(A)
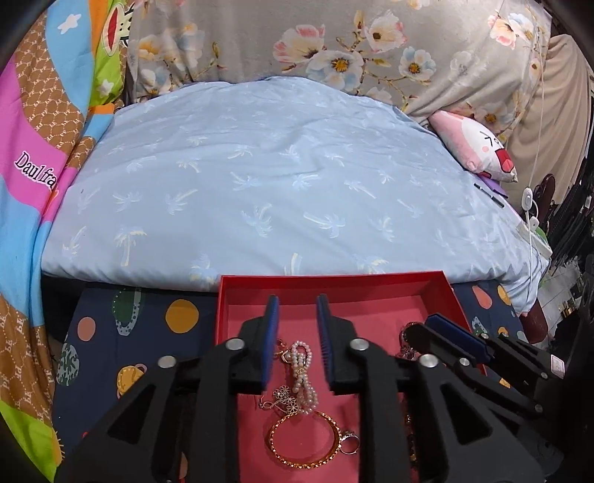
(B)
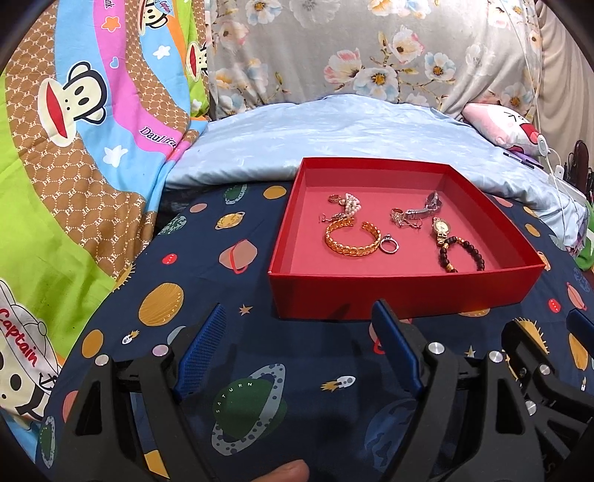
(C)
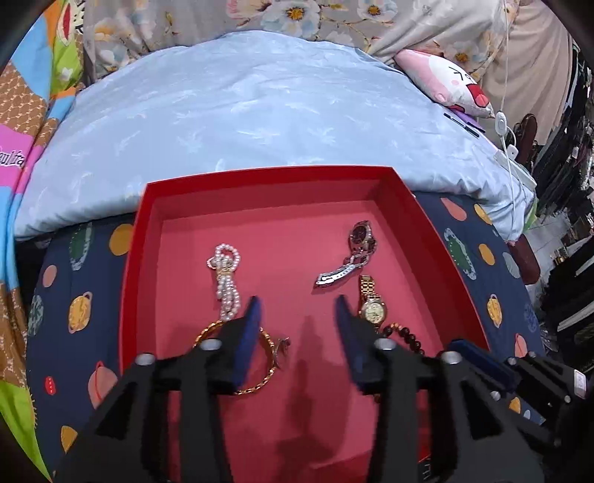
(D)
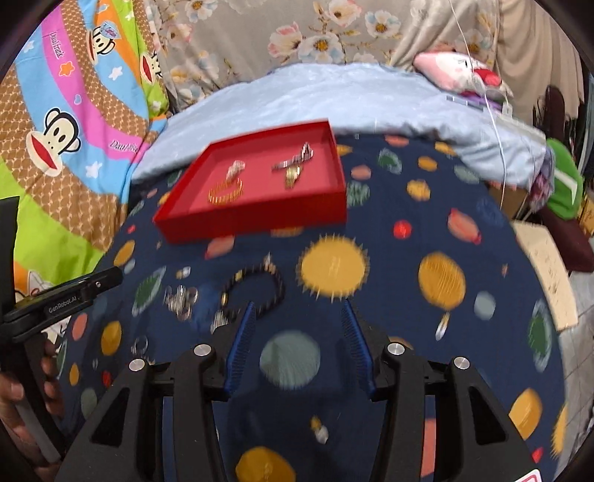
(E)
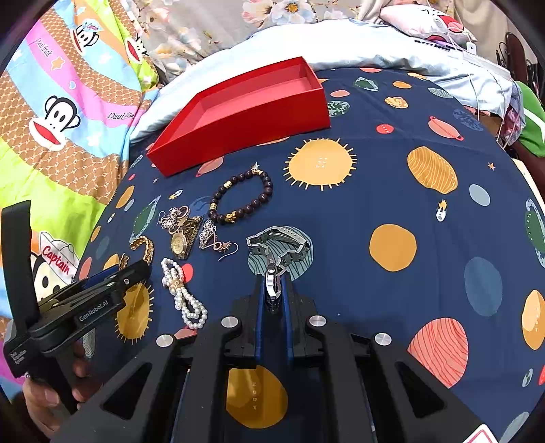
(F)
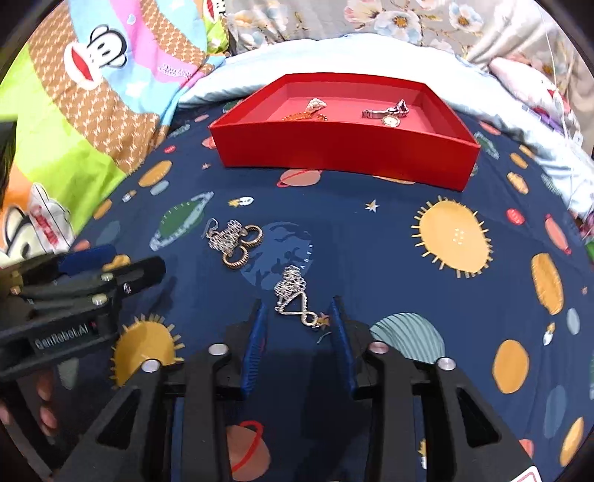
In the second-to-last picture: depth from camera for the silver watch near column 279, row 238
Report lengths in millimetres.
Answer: 154 millimeters
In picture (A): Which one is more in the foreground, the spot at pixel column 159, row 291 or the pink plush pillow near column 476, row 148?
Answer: The spot at pixel column 159, row 291
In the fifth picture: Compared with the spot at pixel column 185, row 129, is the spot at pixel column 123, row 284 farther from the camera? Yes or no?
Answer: No
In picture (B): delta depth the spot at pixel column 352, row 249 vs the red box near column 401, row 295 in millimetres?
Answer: 76 millimeters
